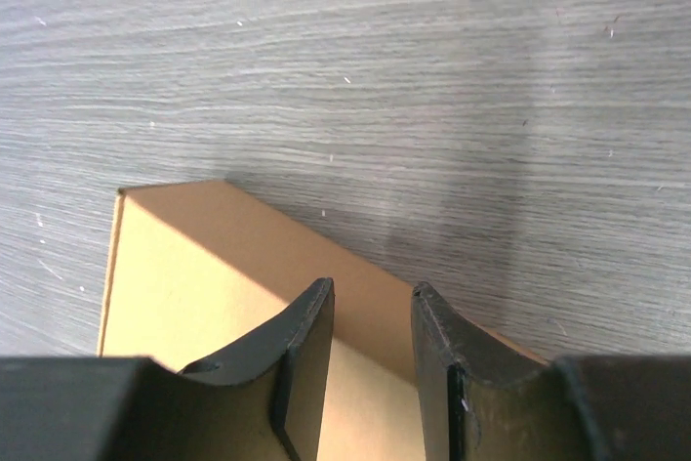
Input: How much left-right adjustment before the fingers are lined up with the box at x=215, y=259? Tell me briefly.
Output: The lateral offset of the box at x=215, y=259 from the gripper fingertips is 2.5in left.
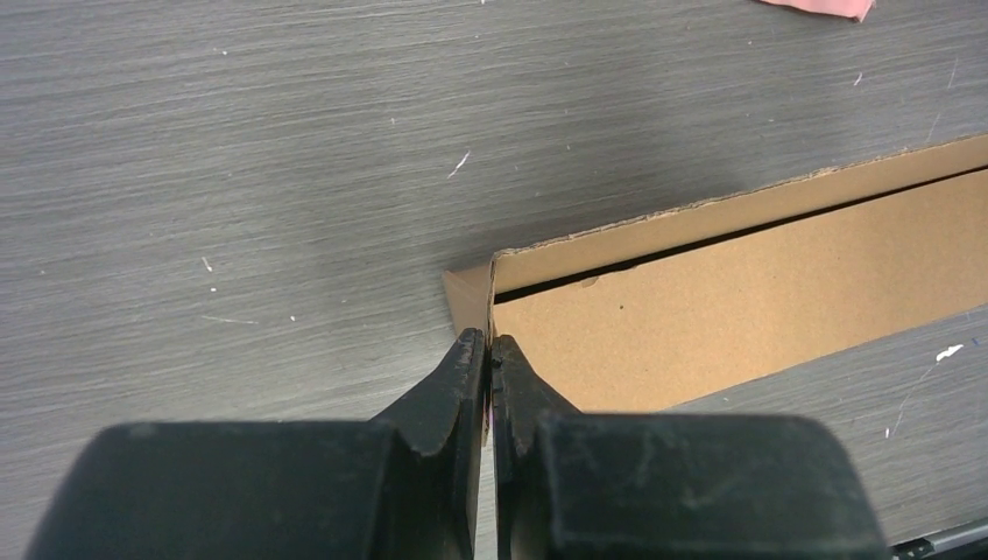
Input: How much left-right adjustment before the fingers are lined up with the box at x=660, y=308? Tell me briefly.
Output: The lateral offset of the box at x=660, y=308 from the gripper fingertips is 2.6in right.
